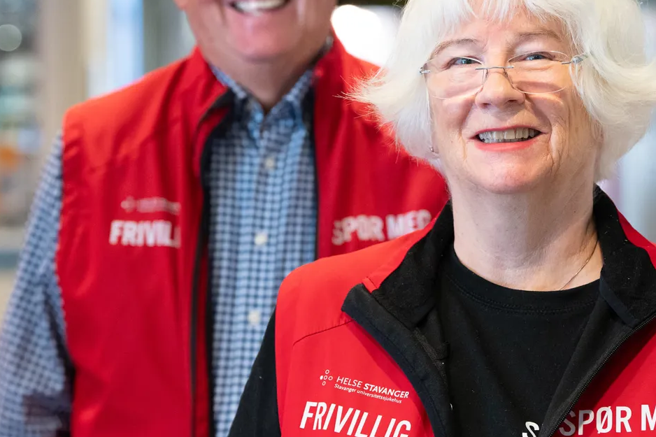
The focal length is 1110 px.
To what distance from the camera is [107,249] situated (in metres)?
1.92

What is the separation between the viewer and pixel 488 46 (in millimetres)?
1449

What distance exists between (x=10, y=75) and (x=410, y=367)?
19.3 feet

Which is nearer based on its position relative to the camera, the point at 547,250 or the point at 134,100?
the point at 547,250

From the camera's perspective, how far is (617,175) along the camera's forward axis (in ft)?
6.06

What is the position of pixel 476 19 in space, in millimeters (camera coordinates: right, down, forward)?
(198, -265, 1458)

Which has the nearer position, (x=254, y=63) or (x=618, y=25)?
(x=618, y=25)

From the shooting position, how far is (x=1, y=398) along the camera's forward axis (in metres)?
1.97

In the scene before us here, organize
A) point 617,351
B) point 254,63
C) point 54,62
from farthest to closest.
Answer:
point 54,62, point 254,63, point 617,351

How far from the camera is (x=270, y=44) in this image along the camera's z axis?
188 cm

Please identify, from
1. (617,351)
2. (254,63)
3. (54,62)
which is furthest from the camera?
(54,62)

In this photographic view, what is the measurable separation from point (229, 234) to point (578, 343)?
29.6 inches

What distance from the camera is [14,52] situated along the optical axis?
686 cm

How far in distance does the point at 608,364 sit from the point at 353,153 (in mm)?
712

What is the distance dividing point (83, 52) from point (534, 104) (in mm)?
4695

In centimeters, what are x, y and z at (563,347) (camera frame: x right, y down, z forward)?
(30, 17, 143)

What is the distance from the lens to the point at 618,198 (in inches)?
465

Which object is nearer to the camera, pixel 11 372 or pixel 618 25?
pixel 618 25

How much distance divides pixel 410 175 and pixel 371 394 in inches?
23.4

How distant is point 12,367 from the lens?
1962 millimetres

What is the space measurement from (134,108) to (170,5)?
17.5 feet

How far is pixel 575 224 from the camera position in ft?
4.92

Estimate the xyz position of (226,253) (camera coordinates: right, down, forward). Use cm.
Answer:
(-18, 6, 194)
